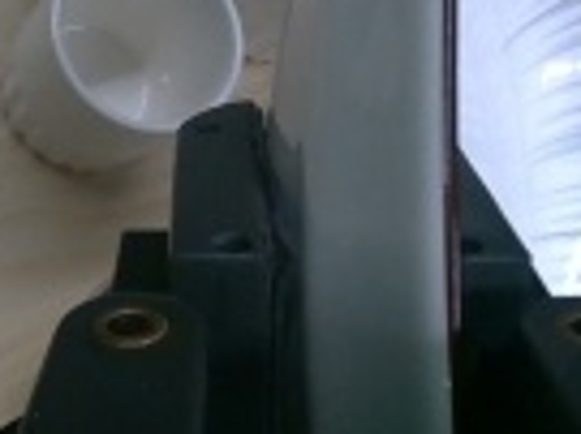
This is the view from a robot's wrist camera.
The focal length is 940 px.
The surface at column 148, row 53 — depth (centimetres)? I'd say 32.8 cm.
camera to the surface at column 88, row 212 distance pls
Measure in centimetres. It's roughly 32.7 cm from the lens.
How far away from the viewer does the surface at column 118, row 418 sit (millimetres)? Somewhere near 65 mm.
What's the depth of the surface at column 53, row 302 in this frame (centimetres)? Approximately 31.6 cm.
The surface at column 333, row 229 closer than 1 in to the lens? Nope.
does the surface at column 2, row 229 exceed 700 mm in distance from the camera Nope.
